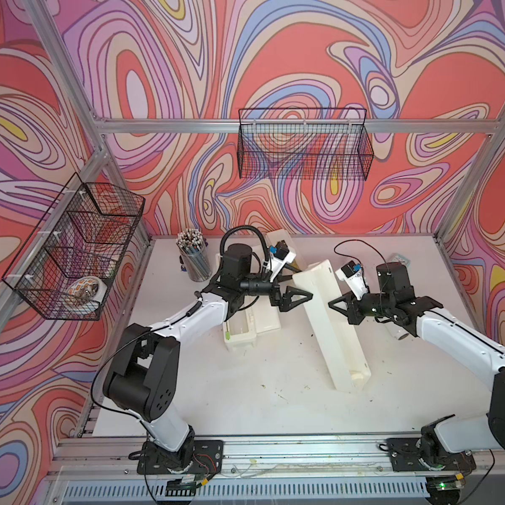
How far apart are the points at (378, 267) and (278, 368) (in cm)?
41.7
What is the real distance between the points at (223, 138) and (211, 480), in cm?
93.4
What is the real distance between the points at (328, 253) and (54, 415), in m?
0.783
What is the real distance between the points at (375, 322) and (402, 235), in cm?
63.6
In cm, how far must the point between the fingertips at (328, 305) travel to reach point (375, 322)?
13.6
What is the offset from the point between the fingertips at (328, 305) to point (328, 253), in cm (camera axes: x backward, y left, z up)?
9.3, 1.3, 13.7
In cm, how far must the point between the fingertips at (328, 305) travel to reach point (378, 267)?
19.2
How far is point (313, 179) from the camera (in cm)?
108.8
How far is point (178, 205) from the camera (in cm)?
114.8
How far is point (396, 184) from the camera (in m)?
1.098
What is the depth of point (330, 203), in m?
1.164
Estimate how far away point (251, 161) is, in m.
1.023
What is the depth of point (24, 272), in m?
0.631
